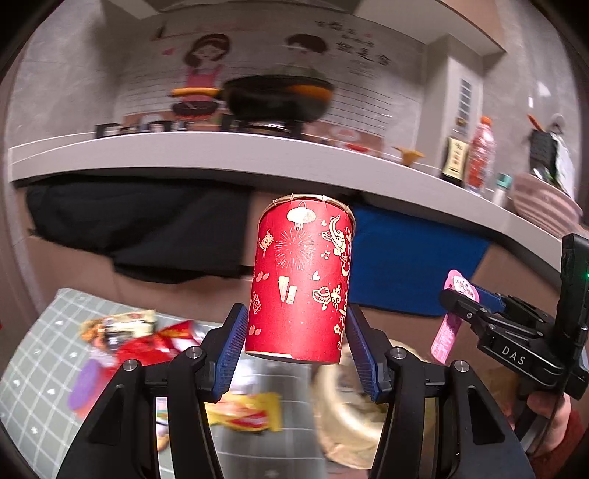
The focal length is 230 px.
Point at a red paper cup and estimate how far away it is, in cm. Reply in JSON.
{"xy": [302, 280], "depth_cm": 10.1}
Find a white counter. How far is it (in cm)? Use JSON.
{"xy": [221, 155], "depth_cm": 27.6}
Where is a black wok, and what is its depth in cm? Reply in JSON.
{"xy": [276, 98], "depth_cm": 43.2}
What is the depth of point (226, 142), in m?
0.269
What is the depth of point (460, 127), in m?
0.548
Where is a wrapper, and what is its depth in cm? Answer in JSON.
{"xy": [447, 332], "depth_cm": 16.0}
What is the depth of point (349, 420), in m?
0.250
